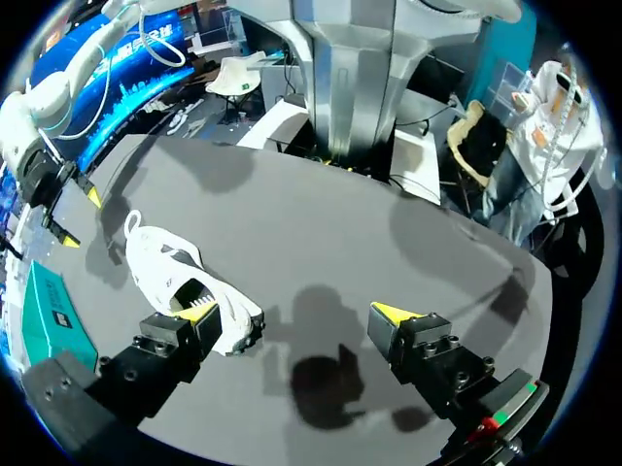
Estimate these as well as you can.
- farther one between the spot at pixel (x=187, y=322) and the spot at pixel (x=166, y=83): spot at pixel (x=166, y=83)
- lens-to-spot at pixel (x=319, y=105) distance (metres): 0.62
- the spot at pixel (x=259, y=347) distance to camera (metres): 0.25
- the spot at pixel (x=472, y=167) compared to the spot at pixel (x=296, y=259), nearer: spot at pixel (x=296, y=259)
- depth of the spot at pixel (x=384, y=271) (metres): 0.30
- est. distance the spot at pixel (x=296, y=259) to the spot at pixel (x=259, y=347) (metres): 0.14
